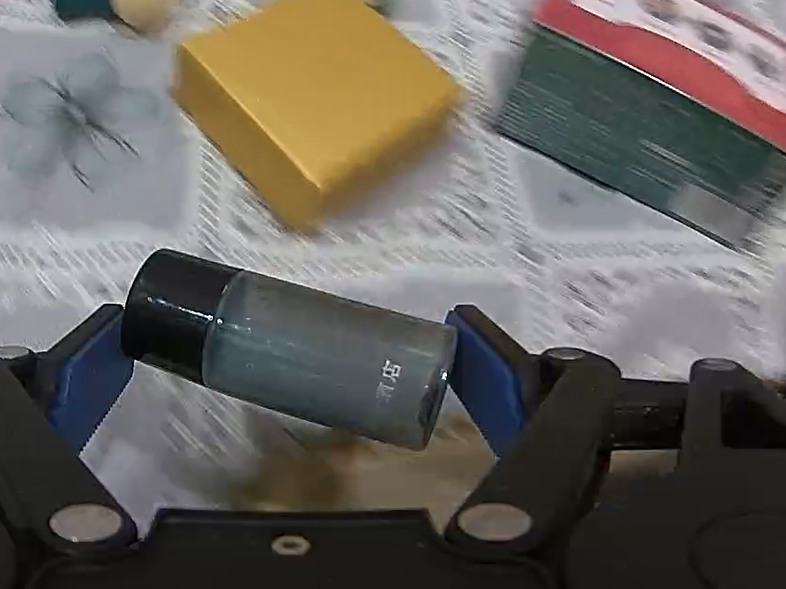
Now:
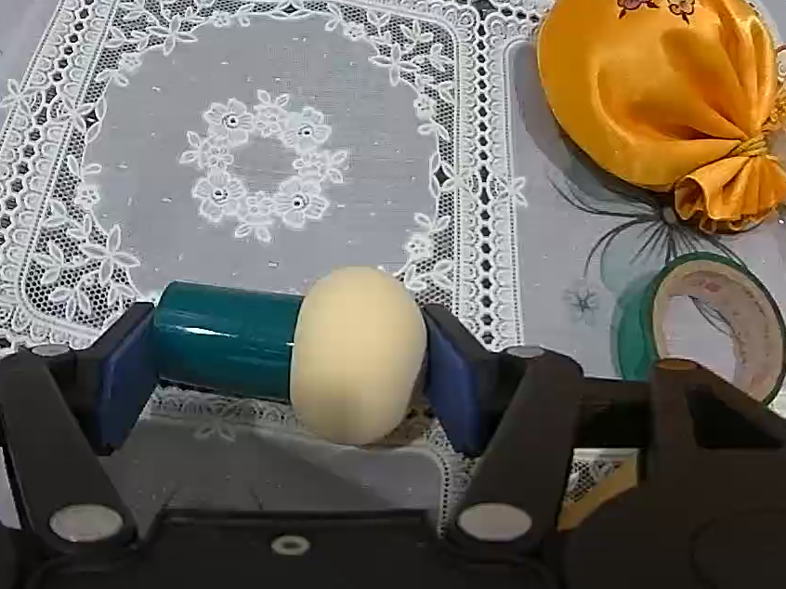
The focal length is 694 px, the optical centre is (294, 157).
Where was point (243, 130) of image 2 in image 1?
out of view
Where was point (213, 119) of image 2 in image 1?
out of view
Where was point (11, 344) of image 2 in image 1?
out of view
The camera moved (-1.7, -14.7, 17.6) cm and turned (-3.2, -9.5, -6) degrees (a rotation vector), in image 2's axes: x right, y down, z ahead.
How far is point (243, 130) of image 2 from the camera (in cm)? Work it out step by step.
Same point in image 1: out of view, so can't triangulate
Estimated depth ≈ 19.2 cm
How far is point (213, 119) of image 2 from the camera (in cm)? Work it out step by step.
Same point in image 1: out of view, so can't triangulate
Estimated depth ≈ 19.2 cm
